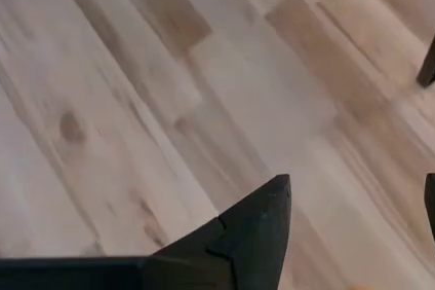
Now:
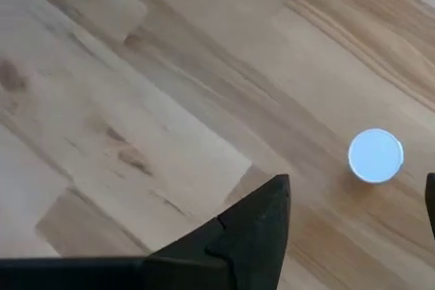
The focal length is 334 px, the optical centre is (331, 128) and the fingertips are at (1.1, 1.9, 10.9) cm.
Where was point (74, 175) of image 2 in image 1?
[101, 235]
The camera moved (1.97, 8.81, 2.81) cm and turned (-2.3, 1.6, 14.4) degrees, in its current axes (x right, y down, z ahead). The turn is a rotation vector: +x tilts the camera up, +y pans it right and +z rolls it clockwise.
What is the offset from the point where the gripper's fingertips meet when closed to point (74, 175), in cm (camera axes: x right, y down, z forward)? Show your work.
In image 1: (101, 235)
Lens distortion: small
Without the rotation = (101, 235) rotated by (2.3, -1.6, -14.4) degrees = (123, 277)
Parallax in y = 277 - 175 = 102 px
Pixels from centre = 277 - 128 = 149 px
Depth = (focal length * move down - pixels from centre * move ahead) / parallax = (334 * 8.81 - 149 * 2.81) / 102 = (2942.54 - 418.69) / 102 = 2523.85 / 102 = 24.7 cm
Right of the camera ≈ -19.3 cm
Down from the camera ≈ 3.5 cm
Offset = (right, down, depth) - fingertips = (-19.3, 3.5, 24.7) - (1.1, 1.9, 10.9) = (-20.4, 1.6, 13.8) cm
Between the fingers? no
